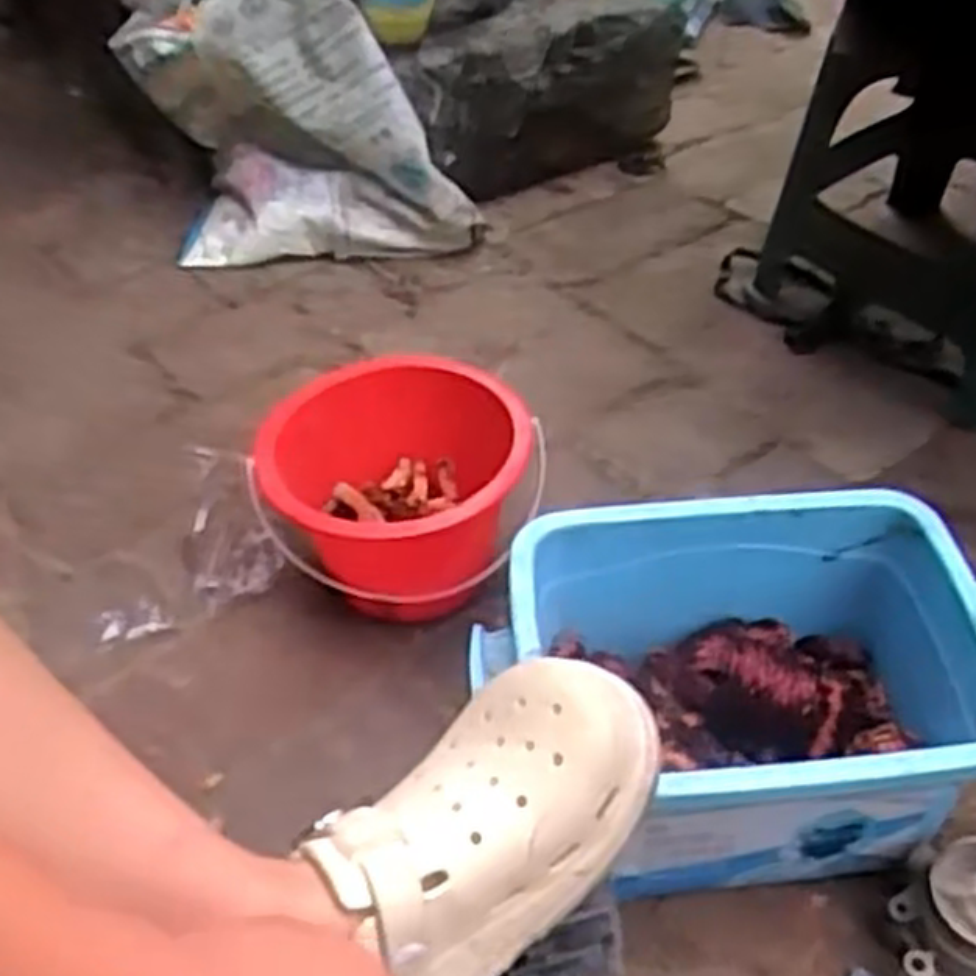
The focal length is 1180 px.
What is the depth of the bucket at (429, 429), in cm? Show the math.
Edges: (250, 488), (543, 488)
Real size ≈ 20.6 cm
Size in pixels = 543 − 250 = 293 px
Depth = focal length × real size / size in pixels = 1180 × 20.6 / 293 = 83.0 cm
